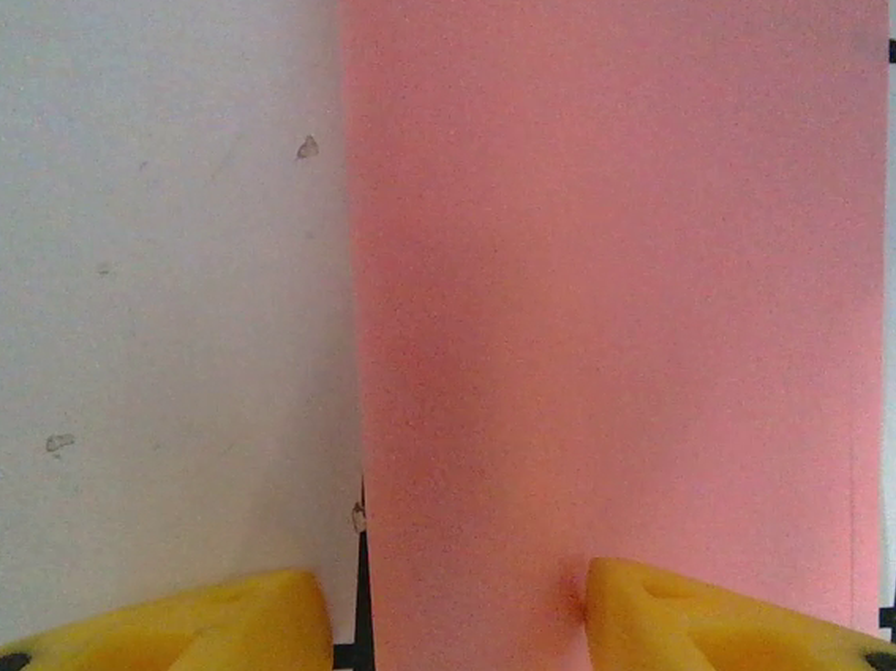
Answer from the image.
If I want the fingers aimed exactly at the pink paper at pixel (618,177), how do I shift them without going forward?
A: right by 0.9 in and down by 2.2 in
B: left by 0.9 in and up by 2.2 in
C: left by 0.9 in and down by 2.2 in
D: right by 0.9 in and up by 2.2 in
D
Let me know the depth of the pink paper at pixel (618,177).
A: 0.5 in
B: 3.3 in
C: 1.7 in
D: 0.9 in
B
